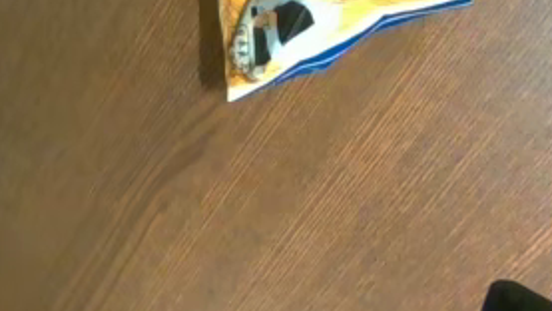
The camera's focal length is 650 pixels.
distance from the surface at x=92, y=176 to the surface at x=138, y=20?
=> In the real scene, the surface at x=92, y=176 and the surface at x=138, y=20 are separated by 10.8 centimeters, point to point.
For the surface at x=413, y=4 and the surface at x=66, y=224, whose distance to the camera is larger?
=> As for the surface at x=413, y=4 and the surface at x=66, y=224, the farther away is the surface at x=66, y=224.
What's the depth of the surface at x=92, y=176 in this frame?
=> Looking through the camera, the surface at x=92, y=176 is about 41.7 centimeters away.
